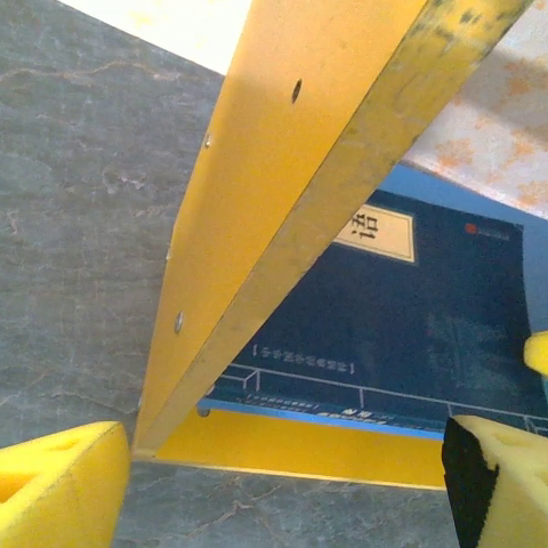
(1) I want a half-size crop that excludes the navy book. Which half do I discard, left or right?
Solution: Right
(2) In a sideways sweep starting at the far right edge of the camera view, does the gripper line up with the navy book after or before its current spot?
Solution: Before
